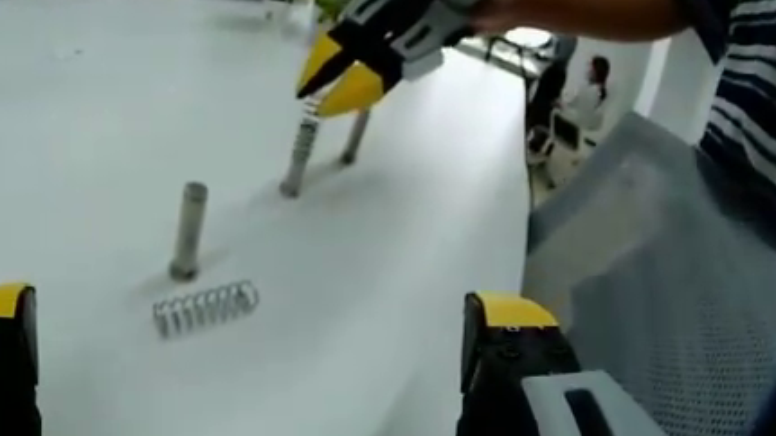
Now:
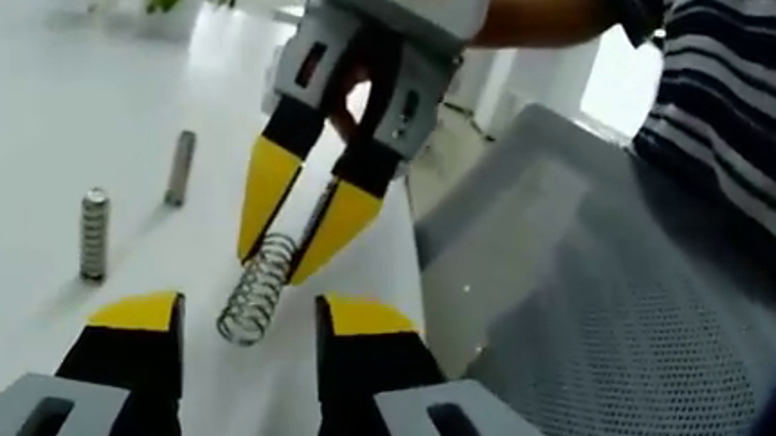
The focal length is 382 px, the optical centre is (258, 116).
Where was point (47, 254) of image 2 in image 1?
[253, 177]
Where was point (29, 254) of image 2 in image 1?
[239, 175]
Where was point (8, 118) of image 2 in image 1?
[210, 90]
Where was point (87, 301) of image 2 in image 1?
[282, 207]
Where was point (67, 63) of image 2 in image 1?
[252, 58]
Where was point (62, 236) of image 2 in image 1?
[264, 168]
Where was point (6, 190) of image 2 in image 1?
[218, 135]
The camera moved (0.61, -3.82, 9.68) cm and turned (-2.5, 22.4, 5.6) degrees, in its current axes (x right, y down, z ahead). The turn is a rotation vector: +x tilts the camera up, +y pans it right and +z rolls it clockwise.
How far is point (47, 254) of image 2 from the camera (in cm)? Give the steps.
Same point in image 1: (253, 177)
Lens distortion: too large to triangulate
Depth by eye ≈ 18.9 cm
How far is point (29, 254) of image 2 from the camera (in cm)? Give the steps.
Same point in image 1: (239, 175)
Lens distortion: too large to triangulate
Depth by eye ≈ 18.3 cm
